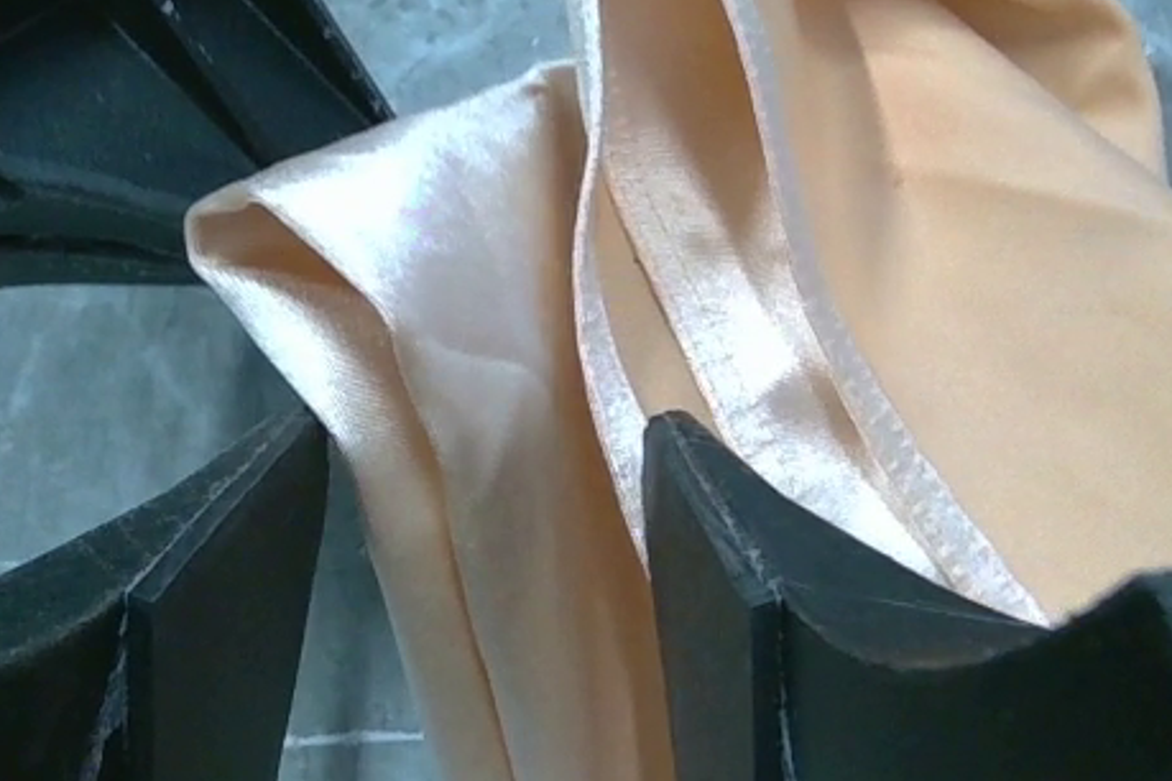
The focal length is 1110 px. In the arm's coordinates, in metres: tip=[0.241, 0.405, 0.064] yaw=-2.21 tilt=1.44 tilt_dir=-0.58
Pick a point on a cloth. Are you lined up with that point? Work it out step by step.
Cloth: pixel (805, 223)
Where the gripper would land, going straight down: (485, 434)
Error right in the image ≈ 0.044 m
Error up in the image ≈ 0.036 m
Image right, in the arm's axes = (cos(yaw), sin(yaw)) = (cos(-2.21), sin(-2.21)) = (-0.597, -0.803)
Image up, in the arm's axes = (-sin(yaw), cos(yaw)) = (0.803, -0.597)
Move = error right · image right + error up · image up = 0.044 · (-0.597, -0.803) + 0.036 · (0.803, -0.597) = (0.003, -0.057) m
Target = tip + move = (0.241, 0.405) + (0.003, -0.057) = (0.244, 0.348) m
Distance to move = √(0.003² + (-0.057)²) = 0.057 m
Lined up (within 0.02 m)? 0.057 ≥ 0.02, so no
